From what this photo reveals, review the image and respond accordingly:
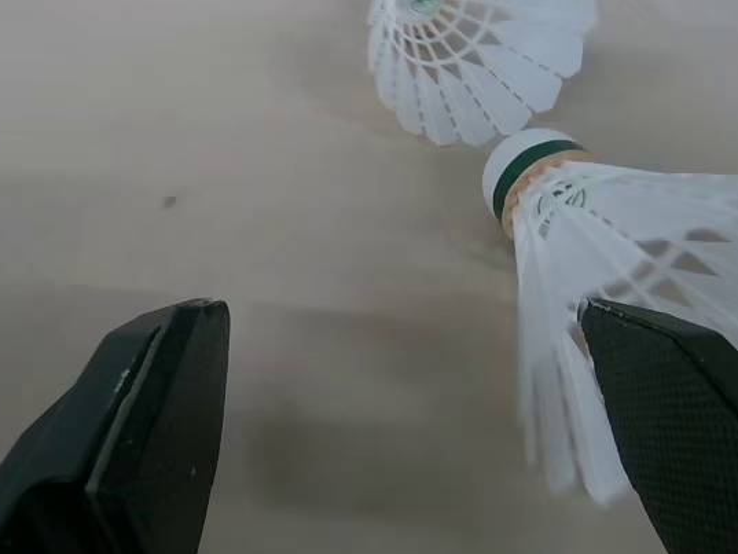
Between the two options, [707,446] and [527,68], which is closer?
[707,446]

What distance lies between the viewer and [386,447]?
0.097 m

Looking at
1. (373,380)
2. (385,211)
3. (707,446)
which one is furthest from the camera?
(385,211)

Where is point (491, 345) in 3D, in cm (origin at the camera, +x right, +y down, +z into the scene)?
(2.6, 1.4, 11.3)

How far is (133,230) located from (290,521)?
0.082 metres

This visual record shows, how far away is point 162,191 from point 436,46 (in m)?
0.094

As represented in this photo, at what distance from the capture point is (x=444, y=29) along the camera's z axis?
0.163 m

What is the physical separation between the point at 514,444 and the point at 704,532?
35 millimetres

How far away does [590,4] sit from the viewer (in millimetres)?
149

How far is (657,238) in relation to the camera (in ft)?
0.401

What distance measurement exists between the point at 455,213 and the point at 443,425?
5.7cm

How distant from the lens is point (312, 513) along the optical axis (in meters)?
0.087

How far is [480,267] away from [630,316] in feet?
0.148

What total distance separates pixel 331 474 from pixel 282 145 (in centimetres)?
9.4

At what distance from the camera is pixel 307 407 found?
3.97 inches

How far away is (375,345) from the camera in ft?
0.365

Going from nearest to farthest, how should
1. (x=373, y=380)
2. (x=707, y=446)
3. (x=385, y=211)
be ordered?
(x=707, y=446) → (x=373, y=380) → (x=385, y=211)

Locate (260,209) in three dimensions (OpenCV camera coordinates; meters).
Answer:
(-0.028, -0.017, 0.135)

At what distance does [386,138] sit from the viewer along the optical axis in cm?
15.4

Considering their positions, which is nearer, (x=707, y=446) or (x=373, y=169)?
(x=707, y=446)

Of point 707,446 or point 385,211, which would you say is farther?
point 385,211

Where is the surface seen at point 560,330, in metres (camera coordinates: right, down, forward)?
(0.039, 0.011, 0.110)

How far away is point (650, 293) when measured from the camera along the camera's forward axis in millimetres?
115
